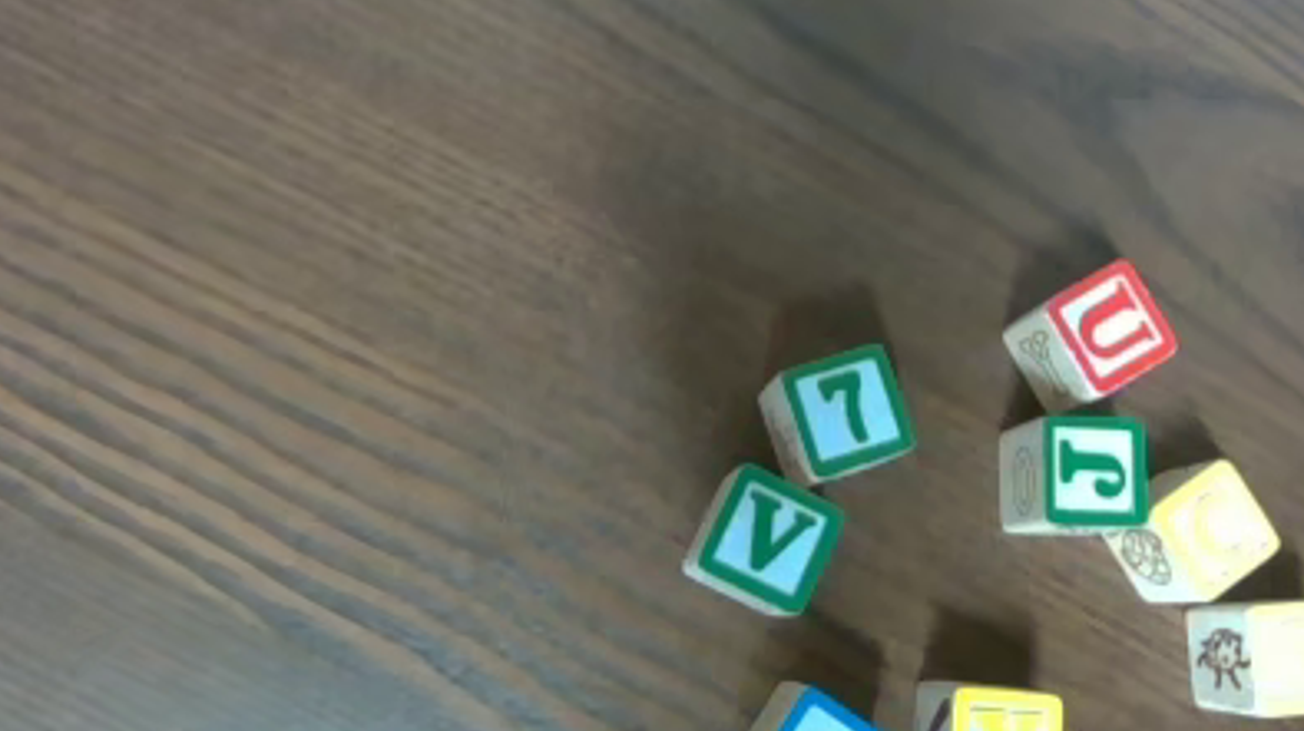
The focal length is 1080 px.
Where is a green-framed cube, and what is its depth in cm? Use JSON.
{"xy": [832, 398], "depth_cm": 28.0}
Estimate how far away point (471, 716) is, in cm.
28.6
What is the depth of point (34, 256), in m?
0.28
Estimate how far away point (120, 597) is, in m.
0.28
